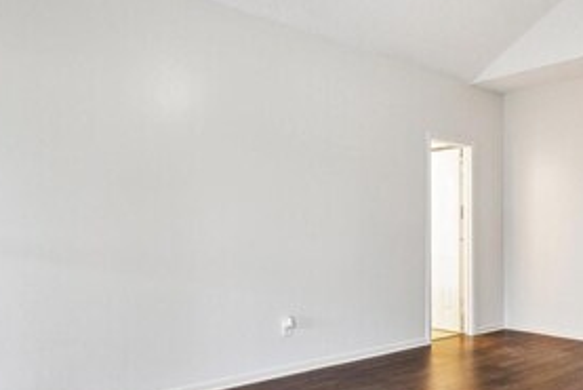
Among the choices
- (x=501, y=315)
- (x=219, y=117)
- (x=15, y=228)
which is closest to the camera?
(x=15, y=228)

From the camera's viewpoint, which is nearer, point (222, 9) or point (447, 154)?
point (222, 9)

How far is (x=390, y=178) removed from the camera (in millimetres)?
4977

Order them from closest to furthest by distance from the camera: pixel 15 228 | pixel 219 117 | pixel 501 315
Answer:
pixel 15 228 < pixel 219 117 < pixel 501 315

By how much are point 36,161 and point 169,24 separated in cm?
125

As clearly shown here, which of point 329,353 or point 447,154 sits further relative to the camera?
point 447,154

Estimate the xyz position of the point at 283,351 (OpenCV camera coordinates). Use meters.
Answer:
(-0.02, 1.26, 4.34)

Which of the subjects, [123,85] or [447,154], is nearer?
[123,85]

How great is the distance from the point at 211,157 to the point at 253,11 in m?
1.18

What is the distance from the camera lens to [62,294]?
12.0 ft

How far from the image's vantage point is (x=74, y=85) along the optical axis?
3.76m

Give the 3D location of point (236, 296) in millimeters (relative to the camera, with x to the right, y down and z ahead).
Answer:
(-346, 773, 4185)

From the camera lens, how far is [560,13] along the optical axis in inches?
178

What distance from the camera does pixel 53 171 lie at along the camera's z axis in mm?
3666

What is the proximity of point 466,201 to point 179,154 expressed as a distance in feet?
10.1

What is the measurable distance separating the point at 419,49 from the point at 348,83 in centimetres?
80

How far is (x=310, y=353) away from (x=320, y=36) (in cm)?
267

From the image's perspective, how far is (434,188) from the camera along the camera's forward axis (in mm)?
6297

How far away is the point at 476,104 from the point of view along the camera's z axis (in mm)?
5639

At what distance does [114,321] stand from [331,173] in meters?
1.97

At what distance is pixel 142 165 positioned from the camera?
3.93m

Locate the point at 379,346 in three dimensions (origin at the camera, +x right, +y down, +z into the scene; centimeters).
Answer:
(85, 142, 481)

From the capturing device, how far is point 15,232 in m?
3.55
